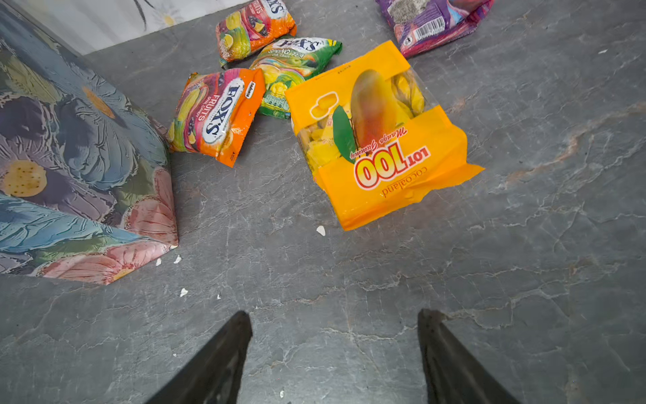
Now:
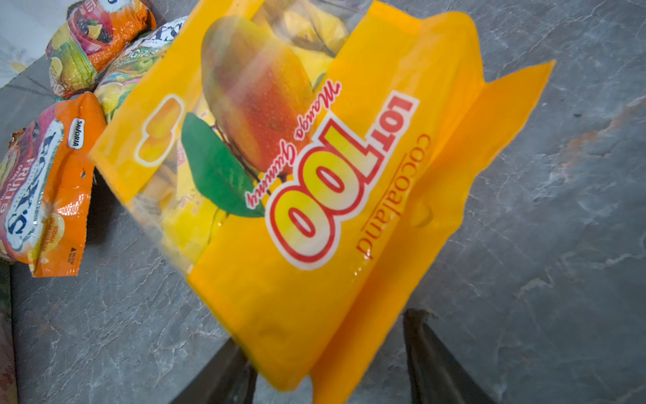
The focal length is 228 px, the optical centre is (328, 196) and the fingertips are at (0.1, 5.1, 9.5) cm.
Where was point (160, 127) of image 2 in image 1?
[323, 104]
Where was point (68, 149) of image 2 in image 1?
[244, 97]
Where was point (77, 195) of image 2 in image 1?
[243, 124]
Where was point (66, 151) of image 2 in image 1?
[243, 98]
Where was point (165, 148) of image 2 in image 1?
[323, 114]
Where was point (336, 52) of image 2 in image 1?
[413, 117]
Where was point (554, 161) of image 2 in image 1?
[503, 179]
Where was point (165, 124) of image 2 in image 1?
[326, 103]
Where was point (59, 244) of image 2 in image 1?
[228, 147]
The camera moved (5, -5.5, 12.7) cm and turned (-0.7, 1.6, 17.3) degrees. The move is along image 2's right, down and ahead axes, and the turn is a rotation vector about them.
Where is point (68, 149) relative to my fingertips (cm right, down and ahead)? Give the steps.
Match in image 1: (244, 97)
Lens distortion: small
With the camera's turn undone = (244, 97) rotated by (0.7, -1.6, -17.3) degrees = (210, 123)
Parallax in x = 210 - 68 = 142 px
Pixels from centre = 210 - 328 = -118 px
Depth = (focal length * move right - pixels from centre * move ahead) / parallax = (228 * 5 - (-118) * 12.7) / 142 = (1140 - (-1498.6)) / 142 = 2638.6 / 142 = 18.6 cm
Right of the camera ~ -21.3 cm
Down from the camera ~ -3.5 cm
Offset = (right, down, depth) - fingertips = (-21.3, -3.5, 18.6) - (0.1, 5.1, 9.5) = (-21.4, -8.6, 9.1) cm
Between the fingers? no
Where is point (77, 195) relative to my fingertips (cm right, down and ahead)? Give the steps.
Match in image 1: (243, 124)
Lens distortion: small
With the camera's turn undone = (243, 124) rotated by (0.7, -1.6, -17.3) degrees = (217, 150)
Parallax in x = 217 - 77 = 140 px
Pixels from centre = 217 - 328 = -111 px
Depth = (focal length * move right - pixels from centre * move ahead) / parallax = (228 * 5 - (-111) * 12.7) / 140 = (1140 - (-1409.7)) / 140 = 2549.7 / 140 = 18.2 cm
Right of the camera = (x - centre x) * depth / focal length = (77 - 328) * 18.2 / 228 = -20.0 cm
Down from the camera = (y - centre y) * depth / focal length = (195 - 196) * 18.2 / 228 = -0.1 cm
Offset = (right, down, depth) - fingertips = (-20.0, -0.1, 18.2) - (0.1, 5.1, 9.5) = (-20.1, -5.2, 8.7) cm
Between the fingers? no
